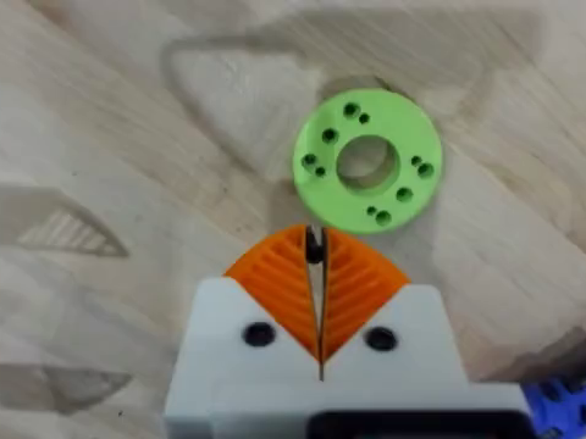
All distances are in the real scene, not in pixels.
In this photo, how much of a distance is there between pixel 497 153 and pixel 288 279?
181mm

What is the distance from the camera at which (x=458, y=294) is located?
31.2 cm

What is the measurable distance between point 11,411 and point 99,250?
0.165 metres

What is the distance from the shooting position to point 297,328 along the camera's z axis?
15.1 cm

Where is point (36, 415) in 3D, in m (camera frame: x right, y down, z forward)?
(-0.201, 0.153, 0.358)

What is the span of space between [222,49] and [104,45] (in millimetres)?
68

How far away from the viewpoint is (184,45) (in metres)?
0.258

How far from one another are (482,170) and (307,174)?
0.374 ft

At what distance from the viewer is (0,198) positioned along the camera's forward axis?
295mm

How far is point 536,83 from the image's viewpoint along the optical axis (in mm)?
260

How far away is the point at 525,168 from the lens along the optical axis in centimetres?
27.9

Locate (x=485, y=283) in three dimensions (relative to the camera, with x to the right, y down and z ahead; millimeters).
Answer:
(135, 45, 309)

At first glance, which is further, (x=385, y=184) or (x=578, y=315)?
(x=578, y=315)

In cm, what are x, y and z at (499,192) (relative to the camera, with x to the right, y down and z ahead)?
(13.4, -1.8, 28.5)

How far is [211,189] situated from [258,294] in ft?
0.458

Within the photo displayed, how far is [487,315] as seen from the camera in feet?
1.042

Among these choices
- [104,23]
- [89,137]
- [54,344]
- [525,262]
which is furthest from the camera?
[54,344]

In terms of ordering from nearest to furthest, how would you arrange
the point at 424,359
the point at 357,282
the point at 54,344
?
1. the point at 424,359
2. the point at 357,282
3. the point at 54,344

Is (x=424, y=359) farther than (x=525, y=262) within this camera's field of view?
No

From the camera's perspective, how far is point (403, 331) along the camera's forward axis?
0.141 m

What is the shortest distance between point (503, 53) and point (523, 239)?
123mm

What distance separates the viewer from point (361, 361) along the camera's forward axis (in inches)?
5.11

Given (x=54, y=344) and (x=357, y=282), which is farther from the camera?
(x=54, y=344)
